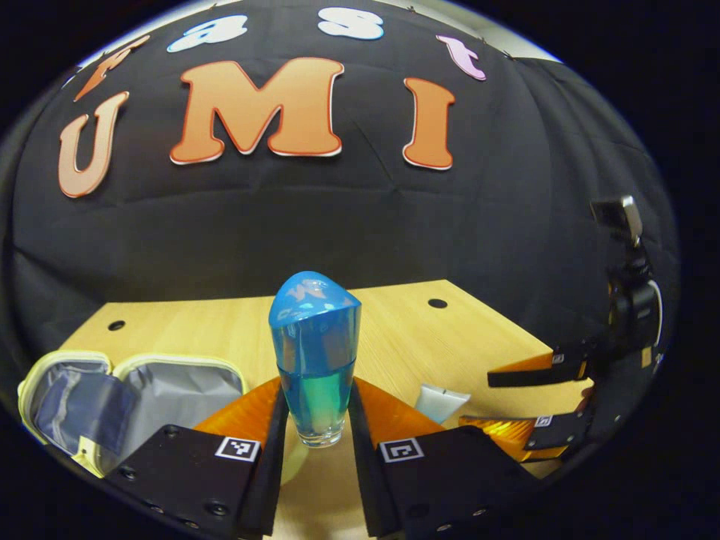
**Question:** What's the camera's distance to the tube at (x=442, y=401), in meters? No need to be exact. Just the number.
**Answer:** 0.19

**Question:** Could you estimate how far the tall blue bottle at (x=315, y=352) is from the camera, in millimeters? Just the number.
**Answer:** 91

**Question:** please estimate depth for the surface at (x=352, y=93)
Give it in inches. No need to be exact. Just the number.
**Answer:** 16

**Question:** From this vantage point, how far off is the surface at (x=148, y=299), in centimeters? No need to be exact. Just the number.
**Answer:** 47

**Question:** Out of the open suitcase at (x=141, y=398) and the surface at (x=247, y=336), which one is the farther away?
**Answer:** surface at (x=247, y=336)

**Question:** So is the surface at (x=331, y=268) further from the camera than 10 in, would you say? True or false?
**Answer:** true

